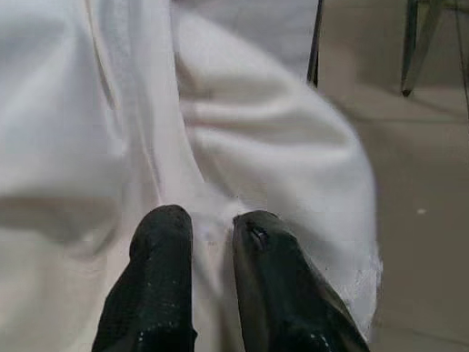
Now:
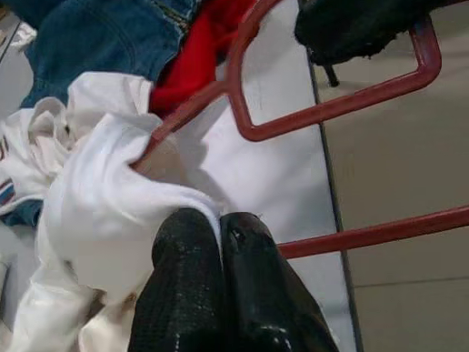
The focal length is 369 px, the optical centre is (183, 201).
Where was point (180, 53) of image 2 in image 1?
out of view
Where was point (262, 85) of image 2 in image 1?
[245, 13]
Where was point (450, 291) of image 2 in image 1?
hidden
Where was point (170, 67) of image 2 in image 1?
out of view
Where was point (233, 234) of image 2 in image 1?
on the gripper
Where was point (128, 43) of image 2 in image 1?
out of view
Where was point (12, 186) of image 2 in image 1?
out of view
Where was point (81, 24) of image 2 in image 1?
out of view
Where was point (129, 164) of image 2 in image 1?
moved
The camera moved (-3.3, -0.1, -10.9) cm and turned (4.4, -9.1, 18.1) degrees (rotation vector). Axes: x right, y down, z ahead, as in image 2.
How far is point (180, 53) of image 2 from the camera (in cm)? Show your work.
In image 1: out of view, so can't triangulate
Depth by eye ≈ 34.7 cm
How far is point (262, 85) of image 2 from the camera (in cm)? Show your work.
In image 1: (245, 13)
Lens distortion: small
Without the rotation = (245, 13) rotated by (-4.4, 9.1, -18.1) degrees = (245, 24)
Disparity in y = 24 − 85 = -61 px
Pixels from centre = 24 − 201 = -177 px
Depth = (focal length × move down − pixels from centre × move ahead) ÷ disparity = (369 × (-0.1) − (-177) × (-10.9)) ÷ (-61) = (-36.9 − 1929.3) ÷ (-61) = -1966.2 ÷ (-61) = 32.2 cm
